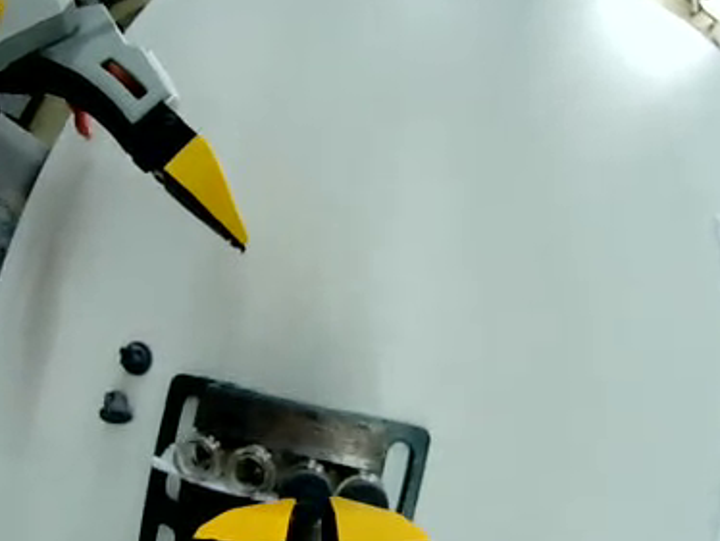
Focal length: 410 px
does point <128, 478> sit closer to the lens than point <337, 151> does
Yes or no?
Answer:
yes
From the camera, how far is point <289, 45>? Reply in plain English.
Answer:
Point <289, 45> has a depth from the camera of 29.1 centimetres.
Is point <257, 114> farther from the camera than point <524, 530>, or is it the other way around? Reply in plain English.
Answer:
Comparing point <257, 114> with point <524, 530>, the object at greater depth is point <257, 114>.
